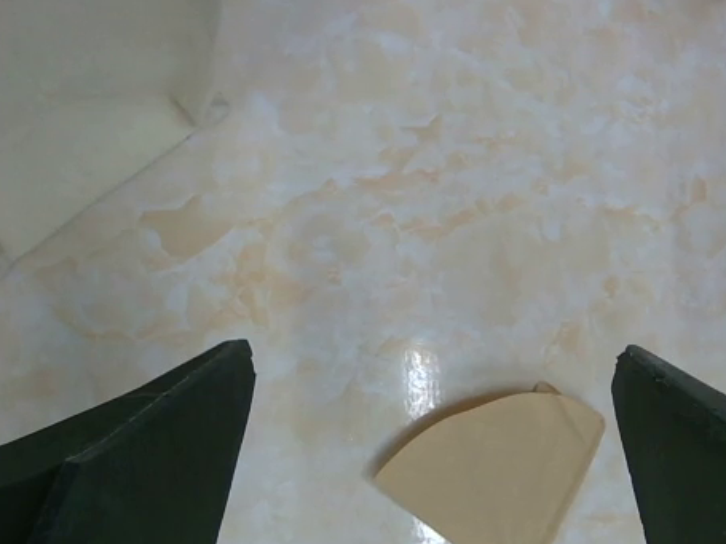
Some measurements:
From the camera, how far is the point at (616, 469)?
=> Maybe 0.372 meters.
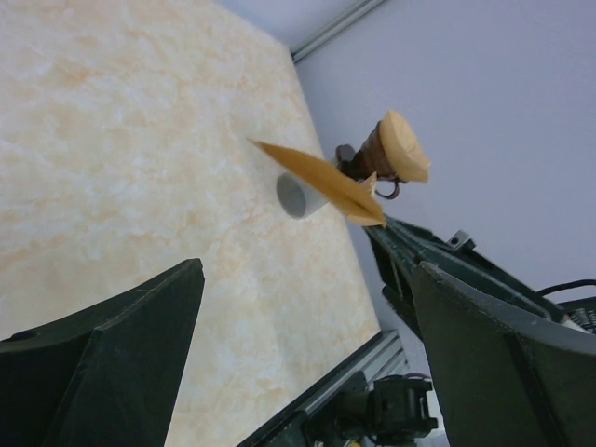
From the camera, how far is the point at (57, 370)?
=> Maybe 0.064 meters.
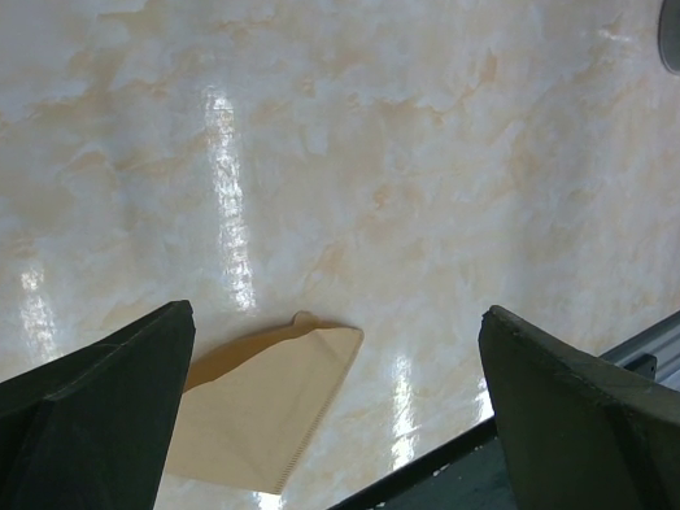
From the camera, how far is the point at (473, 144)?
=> Maybe 0.333 meters.
